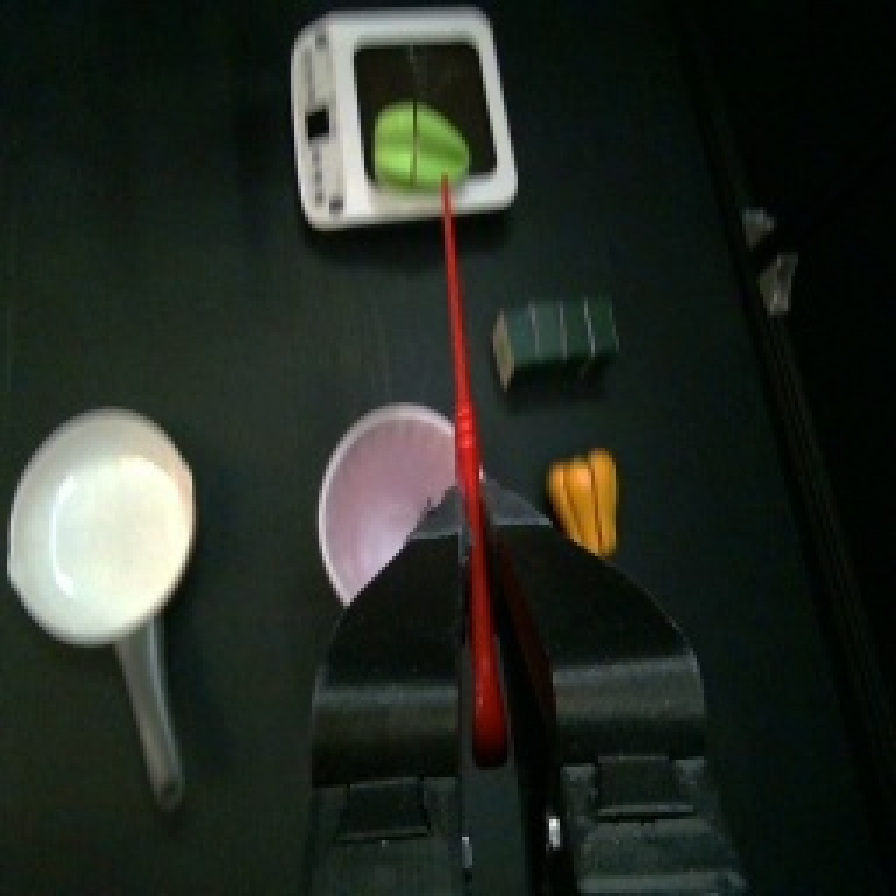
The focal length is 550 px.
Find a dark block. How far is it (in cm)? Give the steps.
Position in the image: (561, 341)
Edge pixels: (495, 351), (615, 324)
Size in pixels = sqrt((615 - 495)**2 + (351 - 324)**2) = 123 px
Actual size ~ 9.4 cm
Distance = focal length * actual size / size in pixels = 550 * 9.4 / 123 = 42.0 cm
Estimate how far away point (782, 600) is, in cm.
45.0
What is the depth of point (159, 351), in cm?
39.3
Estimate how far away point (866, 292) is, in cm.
40.7
